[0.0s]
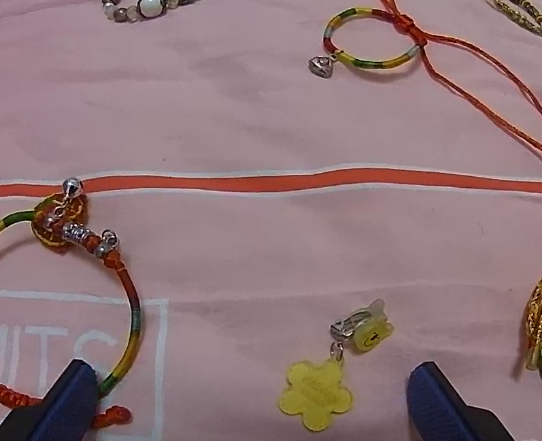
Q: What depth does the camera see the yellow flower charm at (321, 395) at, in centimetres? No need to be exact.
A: In this image, the depth of the yellow flower charm at (321, 395) is roughly 11 cm.
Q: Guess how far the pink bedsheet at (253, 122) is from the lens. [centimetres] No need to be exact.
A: The pink bedsheet at (253, 122) appears at a camera distance of 15 cm.
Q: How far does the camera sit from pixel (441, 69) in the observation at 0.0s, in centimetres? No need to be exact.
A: The picture puts pixel (441, 69) in the observation at 0.0s at a depth of 17 cm.
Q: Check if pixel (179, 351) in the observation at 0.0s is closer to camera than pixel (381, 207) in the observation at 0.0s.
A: Yes.
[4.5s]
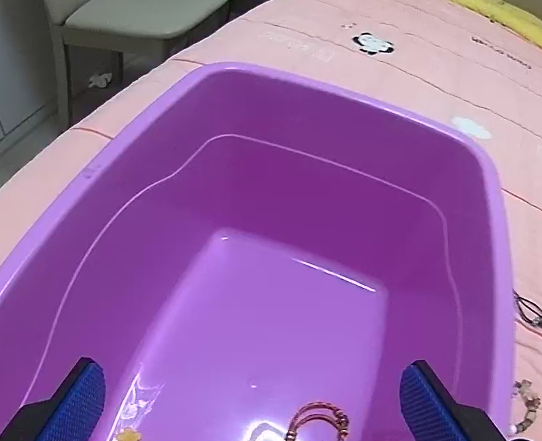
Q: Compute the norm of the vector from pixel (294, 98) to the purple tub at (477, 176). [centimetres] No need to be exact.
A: The purple tub at (477, 176) lies at a distance from pixel (294, 98) of about 16 cm.
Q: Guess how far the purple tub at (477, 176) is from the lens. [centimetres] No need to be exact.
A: The purple tub at (477, 176) sits 28 cm from the camera.
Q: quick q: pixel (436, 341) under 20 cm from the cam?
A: No.
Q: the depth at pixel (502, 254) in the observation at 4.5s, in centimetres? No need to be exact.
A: The distance from the camera to pixel (502, 254) in the observation at 4.5s is 23 cm.
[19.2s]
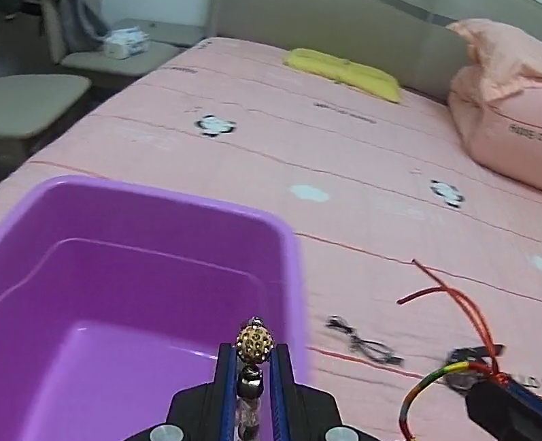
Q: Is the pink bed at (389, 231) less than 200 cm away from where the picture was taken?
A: Yes.
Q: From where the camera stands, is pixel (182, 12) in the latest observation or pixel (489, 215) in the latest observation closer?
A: From the camera's viewpoint, the closer of pixel (182, 12) in the latest observation and pixel (489, 215) in the latest observation is pixel (489, 215) in the latest observation.
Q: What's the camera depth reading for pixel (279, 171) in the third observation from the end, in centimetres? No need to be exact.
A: The z-distance from the camera to pixel (279, 171) in the third observation from the end is 14 cm.
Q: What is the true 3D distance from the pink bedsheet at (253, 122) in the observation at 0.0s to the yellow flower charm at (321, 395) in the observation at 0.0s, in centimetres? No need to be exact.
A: The yellow flower charm at (321, 395) in the observation at 0.0s lies at a distance from the pink bedsheet at (253, 122) in the observation at 0.0s of about 10 cm.
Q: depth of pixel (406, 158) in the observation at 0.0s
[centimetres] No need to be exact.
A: The camera depth at pixel (406, 158) in the observation at 0.0s is 14 cm.
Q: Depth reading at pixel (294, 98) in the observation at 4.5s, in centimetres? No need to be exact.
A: Relative to the camera, pixel (294, 98) in the observation at 4.5s sits at a depth of 33 cm.
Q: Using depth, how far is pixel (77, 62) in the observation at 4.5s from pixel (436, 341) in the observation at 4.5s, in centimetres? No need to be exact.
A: The Euclidean distance from pixel (77, 62) in the observation at 4.5s to pixel (436, 341) in the observation at 4.5s measures 123 cm.
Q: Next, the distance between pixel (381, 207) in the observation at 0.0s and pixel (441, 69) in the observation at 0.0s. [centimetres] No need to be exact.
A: The distance from pixel (381, 207) in the observation at 0.0s to pixel (441, 69) in the observation at 0.0s is 8 cm.
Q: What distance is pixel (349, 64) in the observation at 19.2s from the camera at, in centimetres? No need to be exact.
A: In camera coordinates, pixel (349, 64) in the observation at 19.2s has a depth of 164 cm.
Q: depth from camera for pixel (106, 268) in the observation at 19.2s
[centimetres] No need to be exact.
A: Seen from the camera, pixel (106, 268) in the observation at 19.2s lies at a depth of 41 cm.
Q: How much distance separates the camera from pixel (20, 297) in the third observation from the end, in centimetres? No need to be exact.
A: Pixel (20, 297) in the third observation from the end has a depth from the camera of 12 cm.
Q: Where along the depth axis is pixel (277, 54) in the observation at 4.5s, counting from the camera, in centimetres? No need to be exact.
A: Pixel (277, 54) in the observation at 4.5s sits 75 cm from the camera.
